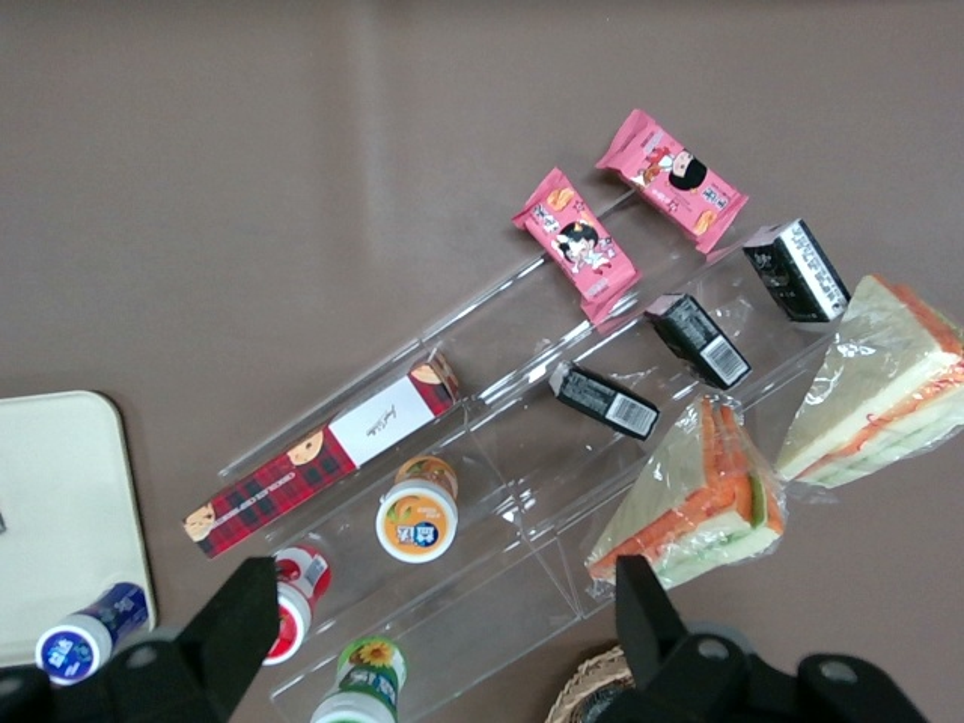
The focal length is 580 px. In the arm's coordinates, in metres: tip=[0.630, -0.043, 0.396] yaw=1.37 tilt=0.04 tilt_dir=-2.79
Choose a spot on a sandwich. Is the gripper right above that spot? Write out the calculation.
Sandwich: pixel (884, 398)
Going straight down, the gripper lands at: (490, 378)
Gap right in the picture: about 0.233 m
Gap up in the picture: about 0.011 m, ignoring height (the point only appears below the landing spot because of the viewpoint)
Picture right, in the arm's axes = (cos(yaw), sin(yaw)) = (cos(1.37), sin(1.37)) = (0.199, 0.980)
Picture up, in the arm's axes = (-sin(yaw), cos(yaw)) = (-0.980, 0.199)
Move = gap right * picture right + gap up * picture up = 0.233 * (0.199, 0.980) + 0.011 * (-0.980, 0.199) = (0.036, 0.231) m
Target = tip + move = (0.630, -0.043) + (0.036, 0.231) = (0.666, 0.188) m
Length of the move = sqrt(0.036^2 + 0.231^2) = 0.234 m
Lined up (within 0.02 m)? 0.234 >= 0.02, so no
